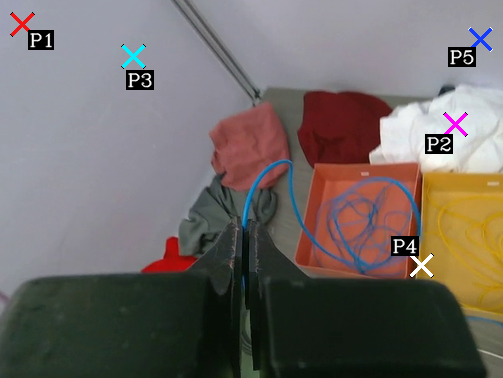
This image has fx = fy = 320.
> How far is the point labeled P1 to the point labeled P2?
roughly 29.0 inches
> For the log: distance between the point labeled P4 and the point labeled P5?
Roughly 13.6 inches.
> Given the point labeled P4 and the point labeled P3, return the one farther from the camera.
The point labeled P3 is further away.
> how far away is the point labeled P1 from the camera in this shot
Approximately 20.9 inches.
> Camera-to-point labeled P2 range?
About 19.5 inches.
